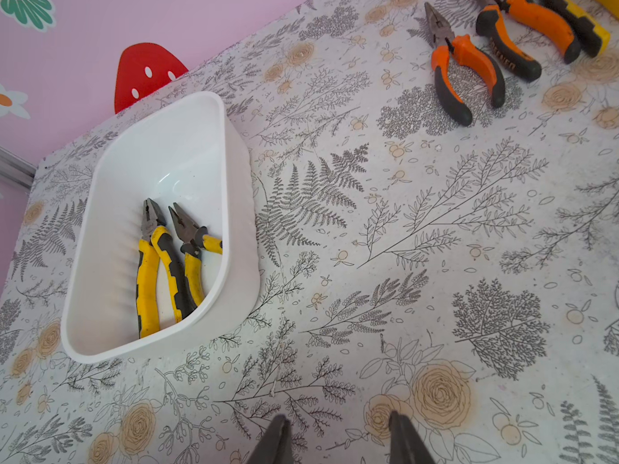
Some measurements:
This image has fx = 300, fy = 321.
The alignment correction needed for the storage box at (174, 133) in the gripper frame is 19 centimeters left and 5 centimeters up.
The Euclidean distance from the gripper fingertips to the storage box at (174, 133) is 35 centimeters.
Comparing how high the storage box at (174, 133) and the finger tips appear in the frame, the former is higher.
